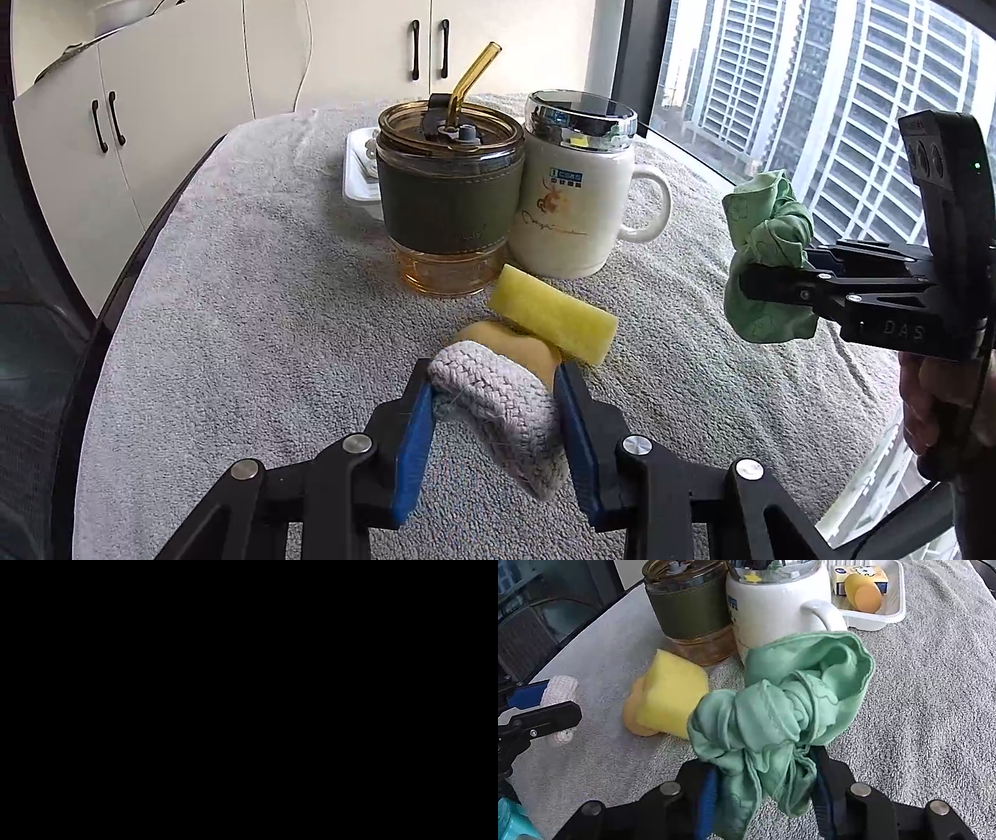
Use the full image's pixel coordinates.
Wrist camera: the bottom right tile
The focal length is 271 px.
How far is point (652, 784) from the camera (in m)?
0.183
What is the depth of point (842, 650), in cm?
9.1
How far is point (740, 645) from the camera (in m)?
0.233
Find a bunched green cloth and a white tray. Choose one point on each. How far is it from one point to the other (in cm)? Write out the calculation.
Bunched green cloth: pixel (785, 699), depth: about 8.4 cm
White tray: pixel (895, 602), depth: about 28.3 cm
Difference across the image: about 17.2 cm
Depth difference = 28.3 - 8.4 = 19.9 cm
Total distance = sqrt(difference across the image^2 + depth difference^2) = sqrt(17.2^2 + 19.9^2) = 26.3 cm
